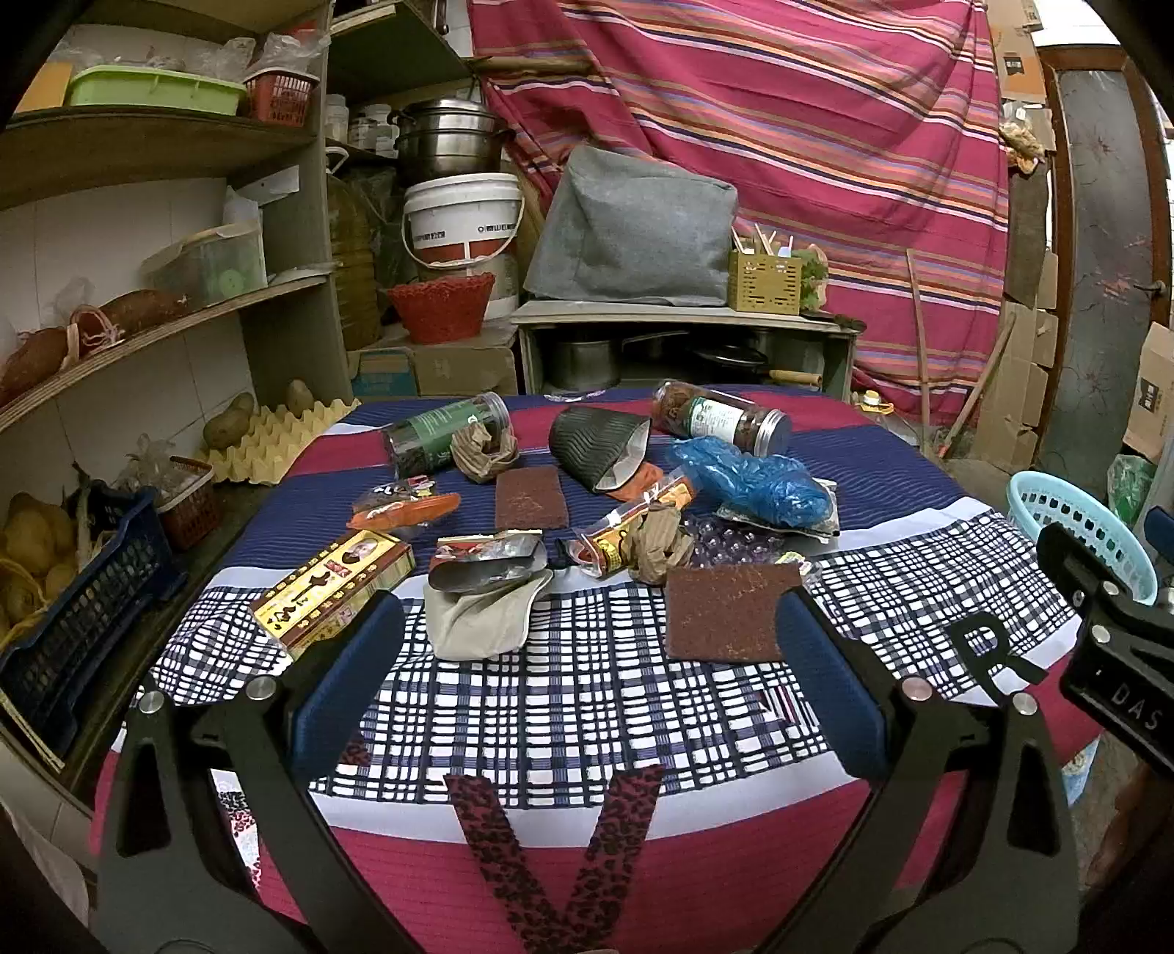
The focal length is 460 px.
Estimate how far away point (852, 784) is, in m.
0.15
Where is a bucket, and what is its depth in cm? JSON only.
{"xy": [462, 220], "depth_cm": 91.4}
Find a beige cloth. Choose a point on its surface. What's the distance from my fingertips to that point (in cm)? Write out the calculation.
Where the fingertips would meet: pixel (586, 586), depth ≈ 13.1 cm
Beige cloth: pixel (470, 445), depth ≈ 39.9 cm
Forward = object depth - fingertip depth = 39.9 - 13.1 = 26.8 cm
Right of the fingertips ≈ -10.5 cm
Down from the fingertips ≈ -5.5 cm
Total distance = sqrt(forward^2 + right^2 + down^2) = sqrt(26.8^2 + (-10.5)^2 + (-5.5)^2) = 29.3 cm
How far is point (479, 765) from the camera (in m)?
0.18
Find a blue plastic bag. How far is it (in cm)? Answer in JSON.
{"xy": [772, 488], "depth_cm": 29.0}
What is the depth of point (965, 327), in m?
1.18
